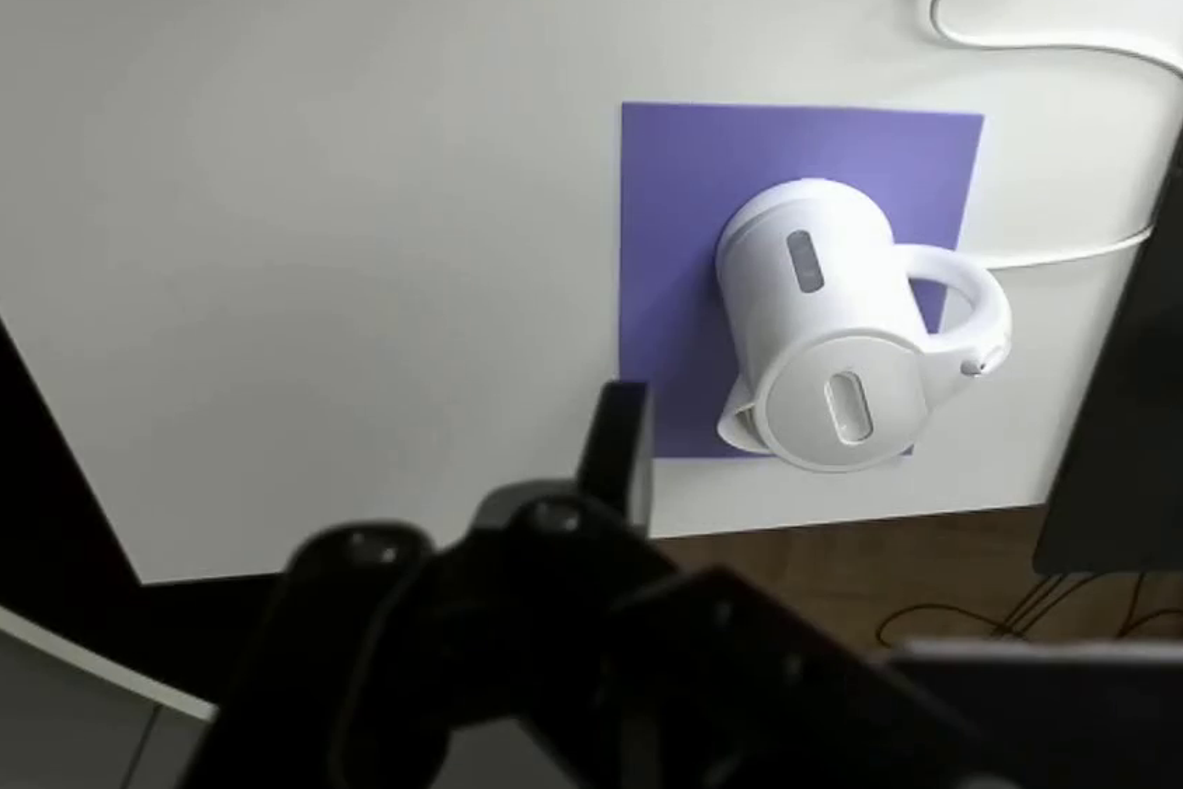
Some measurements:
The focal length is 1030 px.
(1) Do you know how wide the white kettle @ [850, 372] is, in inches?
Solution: Maybe 7.5 inches.
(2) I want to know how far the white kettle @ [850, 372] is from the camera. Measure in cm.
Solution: I'd estimate 65.2 centimeters.
